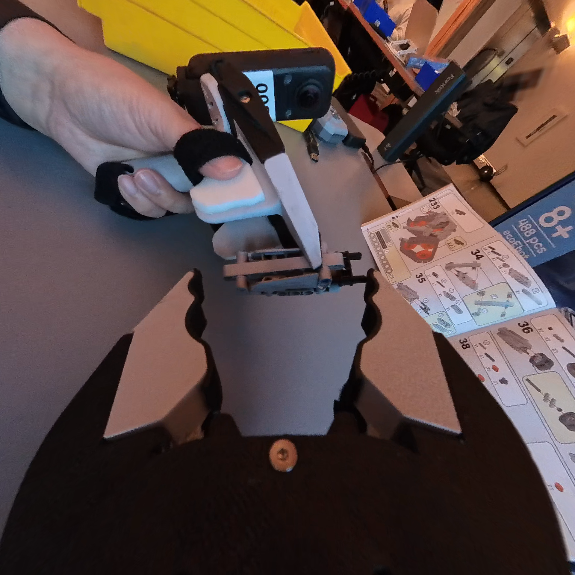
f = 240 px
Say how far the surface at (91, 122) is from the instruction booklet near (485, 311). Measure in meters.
About 0.354 m apart.
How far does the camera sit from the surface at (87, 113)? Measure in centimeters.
Roughly 13.4 cm.
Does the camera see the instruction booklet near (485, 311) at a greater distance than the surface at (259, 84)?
Yes
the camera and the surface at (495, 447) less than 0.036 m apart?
No
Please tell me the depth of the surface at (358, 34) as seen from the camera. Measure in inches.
The depth is 79.8 in.
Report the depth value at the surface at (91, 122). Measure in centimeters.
13.7 cm, roughly.
